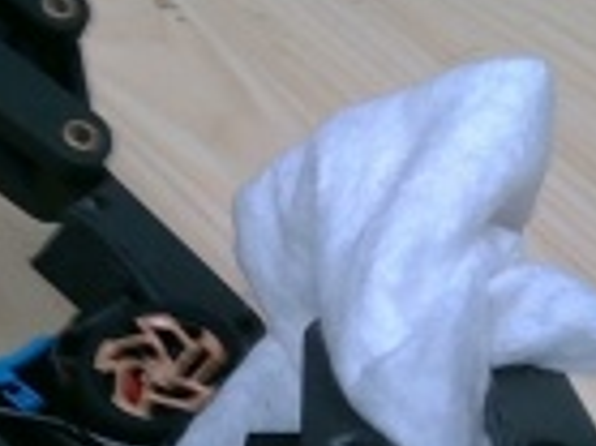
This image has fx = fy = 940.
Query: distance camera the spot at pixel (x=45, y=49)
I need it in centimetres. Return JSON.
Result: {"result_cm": 15.0}
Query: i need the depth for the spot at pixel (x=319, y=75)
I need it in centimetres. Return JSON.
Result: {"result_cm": 28.6}
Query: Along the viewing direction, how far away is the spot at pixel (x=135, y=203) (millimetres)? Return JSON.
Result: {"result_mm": 140}
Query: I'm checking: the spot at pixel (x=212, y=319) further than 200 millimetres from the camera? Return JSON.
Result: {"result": false}
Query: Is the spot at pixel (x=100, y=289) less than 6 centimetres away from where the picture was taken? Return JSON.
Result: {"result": false}
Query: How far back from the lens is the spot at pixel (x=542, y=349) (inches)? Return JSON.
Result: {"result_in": 3.5}
